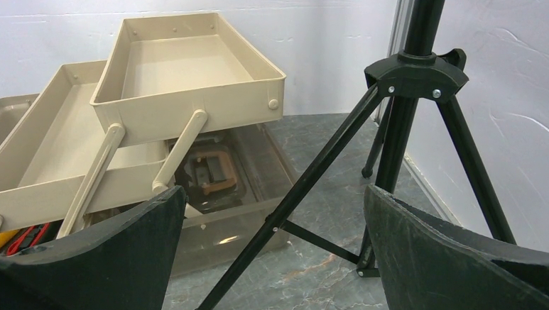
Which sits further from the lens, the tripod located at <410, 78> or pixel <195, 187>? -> Pixel <195, 187>.
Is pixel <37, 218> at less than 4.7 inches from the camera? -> nope
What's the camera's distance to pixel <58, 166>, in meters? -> It's roughly 0.36 meters from the lens.
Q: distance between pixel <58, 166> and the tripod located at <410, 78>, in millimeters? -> Around 381 millimeters.
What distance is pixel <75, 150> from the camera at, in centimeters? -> That's 38 centimeters.
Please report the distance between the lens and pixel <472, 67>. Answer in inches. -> Maybe 18 inches.
